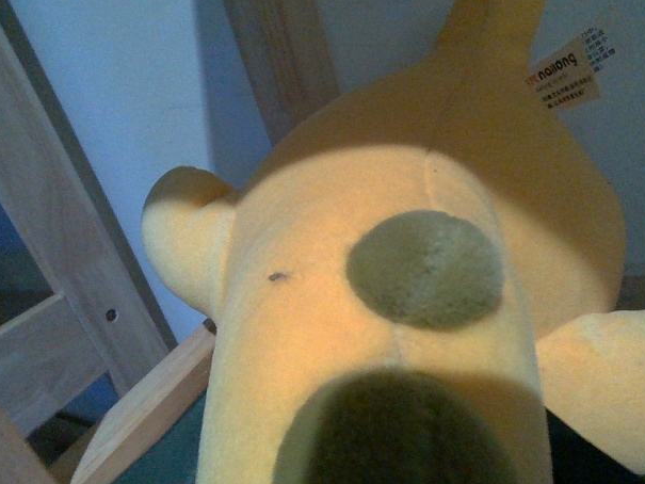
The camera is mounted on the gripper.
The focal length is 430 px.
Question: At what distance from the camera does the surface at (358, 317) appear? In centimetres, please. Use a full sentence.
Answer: Looking through the camera, the surface at (358, 317) is about 6.3 centimetres away.

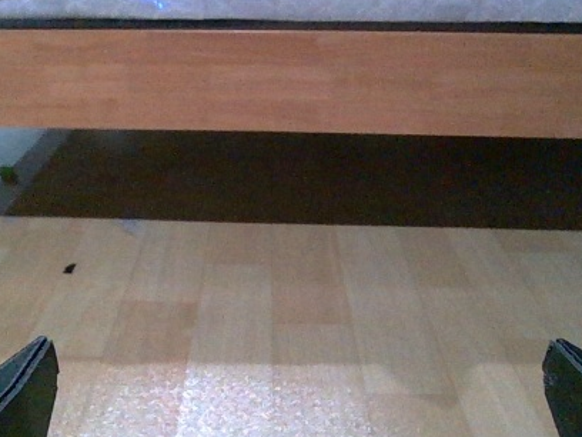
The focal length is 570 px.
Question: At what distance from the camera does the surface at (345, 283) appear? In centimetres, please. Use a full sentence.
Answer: Looking through the camera, the surface at (345, 283) is about 102.2 centimetres away.

